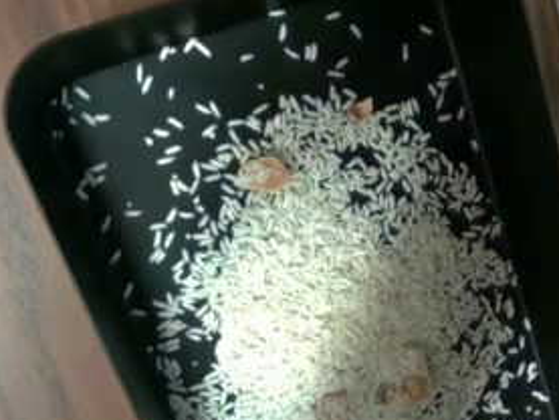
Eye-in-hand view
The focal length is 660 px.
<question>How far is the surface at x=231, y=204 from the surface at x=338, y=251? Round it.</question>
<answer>5 cm.</answer>
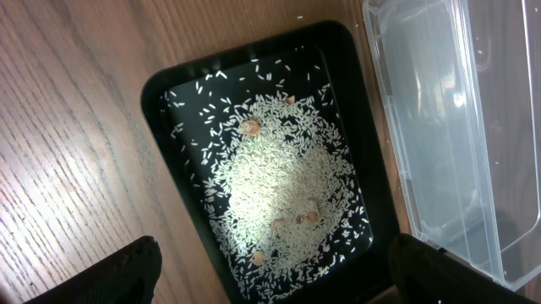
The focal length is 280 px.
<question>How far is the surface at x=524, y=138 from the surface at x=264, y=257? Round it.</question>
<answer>42 cm.</answer>
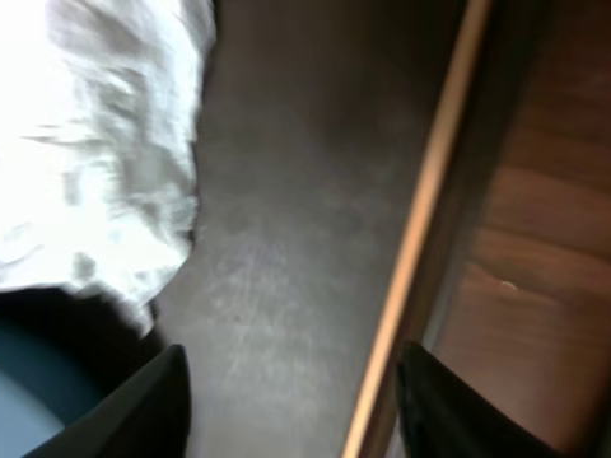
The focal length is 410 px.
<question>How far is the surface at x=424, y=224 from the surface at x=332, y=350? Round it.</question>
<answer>7 cm.</answer>
